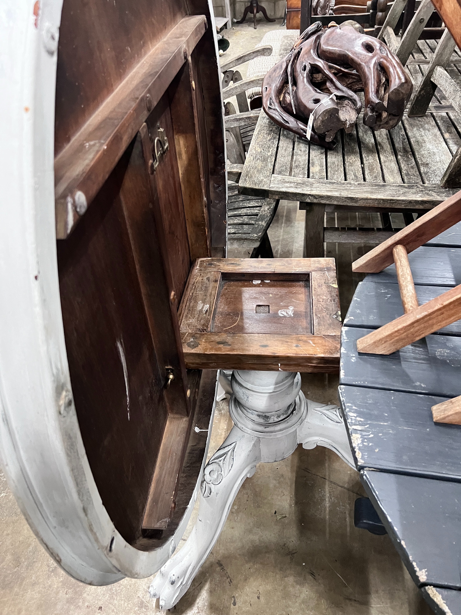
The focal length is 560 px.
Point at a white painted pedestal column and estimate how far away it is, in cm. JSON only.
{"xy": [238, 459], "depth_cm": 126.7}
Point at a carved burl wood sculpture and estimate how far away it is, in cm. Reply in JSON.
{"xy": [335, 84], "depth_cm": 174.4}
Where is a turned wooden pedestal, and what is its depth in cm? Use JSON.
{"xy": [260, 401], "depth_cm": 122.1}
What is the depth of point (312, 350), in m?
1.028
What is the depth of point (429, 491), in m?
0.809
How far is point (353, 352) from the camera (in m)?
0.973
